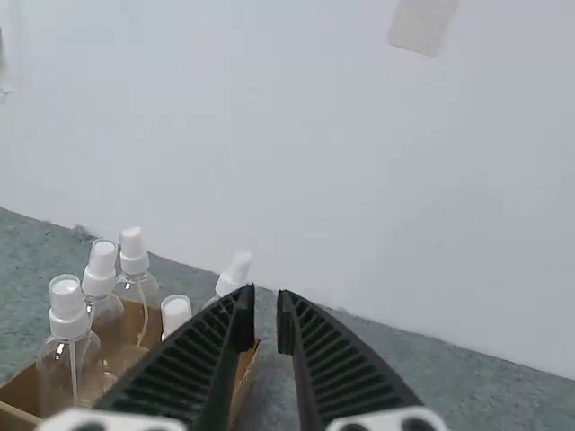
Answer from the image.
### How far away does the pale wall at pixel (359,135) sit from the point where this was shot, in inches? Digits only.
20.2

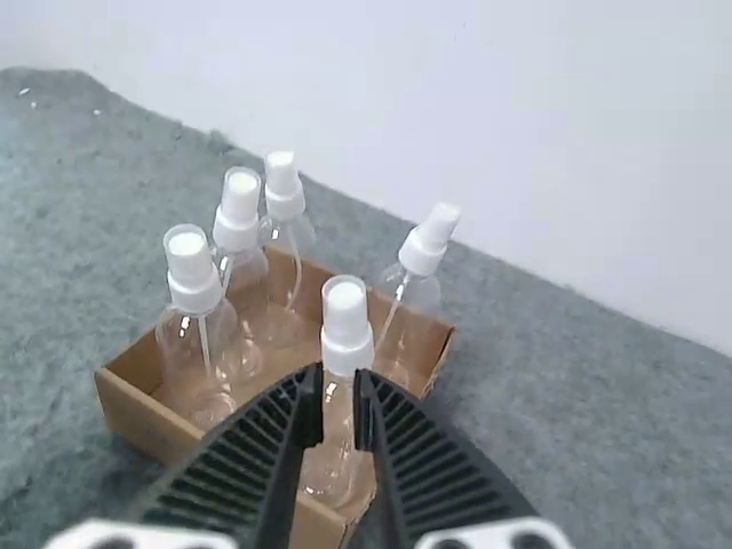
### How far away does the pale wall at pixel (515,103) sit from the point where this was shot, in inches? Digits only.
19.3

